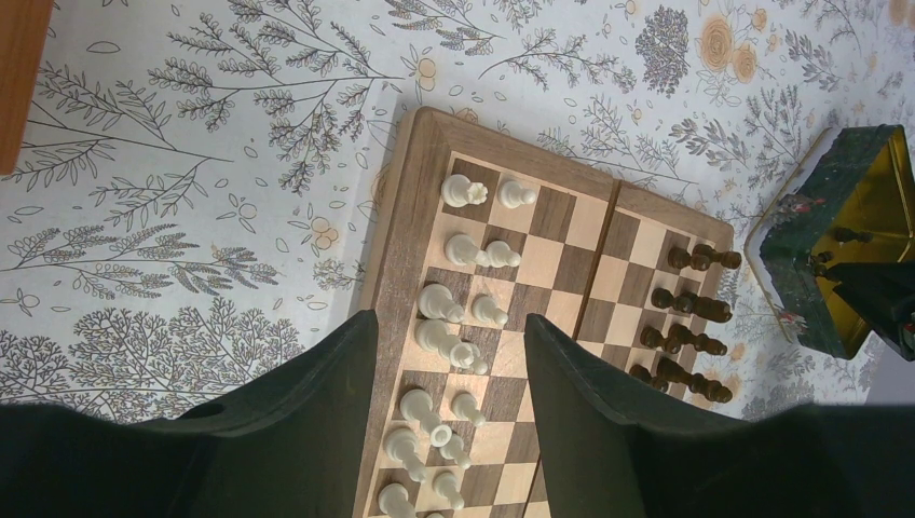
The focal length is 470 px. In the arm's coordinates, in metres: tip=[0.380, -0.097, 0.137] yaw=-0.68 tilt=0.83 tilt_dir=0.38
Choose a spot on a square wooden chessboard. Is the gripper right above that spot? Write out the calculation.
Square wooden chessboard: at (592, 237)
Spot straight below the gripper: (347, 261)
Offset right in the picture ≈ 0.157 m
Offset up in the picture ≈ 0.009 m
Picture right, in the arm's axes = (cos(yaw), sin(yaw)) = (cos(-0.68), sin(-0.68)) = (0.778, -0.629)
Picture up, in the arm's axes = (-sin(yaw), cos(yaw)) = (0.629, 0.778)
Move = offset right × picture right + offset up × picture up = 0.157 × (0.778, -0.629) + 0.009 × (0.629, 0.778) = (0.128, -0.092) m
Goal = tip + move = (0.380, -0.097) + (0.128, -0.092) = (0.508, -0.189) m
Length of the move = √(0.128² + (-0.092)²) = 0.158 m
Lined up (within 0.02 m)? 0.158 ≥ 0.02, so no
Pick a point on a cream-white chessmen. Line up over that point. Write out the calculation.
Cream-white chessmen: at (462, 191)
Spot straight below the gripper: (347, 261)
Offset right in the picture ≈ 0.053 m
Offset up in the picture ≈ 0.040 m
Picture right, in the arm's axes = (cos(yaw), sin(yaw)) = (cos(-0.68), sin(-0.68)) = (0.778, -0.629)
Picture up, in the arm's axes = (-sin(yaw), cos(yaw)) = (0.629, 0.778)
Move = offset right × picture right + offset up × picture up = 0.053 × (0.778, -0.629) + 0.040 × (0.629, 0.778) = (0.066, -0.002) m
Goal = tip + move = (0.380, -0.097) + (0.066, -0.002) = (0.446, -0.099) m
Length of the move = √(0.066² + (-0.002)²) = 0.066 m
Lined up to begin with (within 0.02 m)? 0.066 ≥ 0.02, so no
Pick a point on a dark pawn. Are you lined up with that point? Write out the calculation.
Dark pawn: at (681, 259)
Spot straight below the gripper: (347, 261)
Offset right in the picture ≈ 0.240 m
Offset up in the picture ≈ -0.010 m
Picture right, in the arm's axes = (cos(yaw), sin(yaw)) = (cos(-0.68), sin(-0.68)) = (0.778, -0.629)
Picture up, in the arm's axes = (-sin(yaw), cos(yaw)) = (0.629, 0.778)
Move = offset right × picture right + offset up × picture up = 0.240 × (0.778, -0.629) + (-0.010) × (0.629, 0.778) = (0.180, -0.159) m
Goal = tip + move = (0.380, -0.097) + (0.180, -0.159) = (0.560, -0.256) m
Length of the move = √(0.180² + (-0.159)²) = 0.240 m
Lined up (within 0.02 m)? 0.240 ≥ 0.02, so no
